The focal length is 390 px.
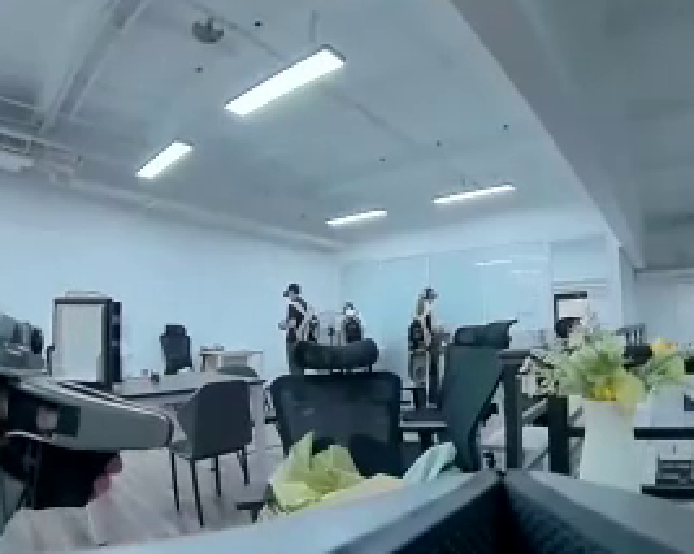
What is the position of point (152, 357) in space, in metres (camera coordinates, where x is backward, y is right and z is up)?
(-5.332, -2.587, -1.011)

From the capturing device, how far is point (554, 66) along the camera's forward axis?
1356 mm

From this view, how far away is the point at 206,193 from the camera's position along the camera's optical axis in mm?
5881

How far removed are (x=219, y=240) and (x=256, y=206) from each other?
75.4 centimetres

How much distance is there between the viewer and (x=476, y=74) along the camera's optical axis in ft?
11.22

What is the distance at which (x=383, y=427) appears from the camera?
1.53 meters

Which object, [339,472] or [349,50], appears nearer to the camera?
[339,472]

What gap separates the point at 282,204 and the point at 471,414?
17.849 ft

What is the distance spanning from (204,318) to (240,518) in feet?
12.89

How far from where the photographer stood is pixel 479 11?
1140mm

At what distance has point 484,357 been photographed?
6.342ft

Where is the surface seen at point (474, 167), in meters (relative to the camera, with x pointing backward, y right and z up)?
(-5.032, 1.645, 1.505)

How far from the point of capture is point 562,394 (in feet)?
1.52

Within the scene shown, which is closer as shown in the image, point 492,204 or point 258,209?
point 492,204

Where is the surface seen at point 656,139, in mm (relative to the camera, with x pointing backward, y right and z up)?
(-3408, 3435, 1692)

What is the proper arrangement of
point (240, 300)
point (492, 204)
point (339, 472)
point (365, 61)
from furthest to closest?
point (240, 300)
point (492, 204)
point (365, 61)
point (339, 472)

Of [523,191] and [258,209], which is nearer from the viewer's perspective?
[523,191]

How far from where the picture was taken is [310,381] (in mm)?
1634

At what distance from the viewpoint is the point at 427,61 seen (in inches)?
132.71

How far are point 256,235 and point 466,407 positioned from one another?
5.17m

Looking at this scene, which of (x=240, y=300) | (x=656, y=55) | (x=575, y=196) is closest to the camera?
(x=656, y=55)

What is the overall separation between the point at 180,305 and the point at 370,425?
4730 mm

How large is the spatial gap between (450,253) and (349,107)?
8.496 ft
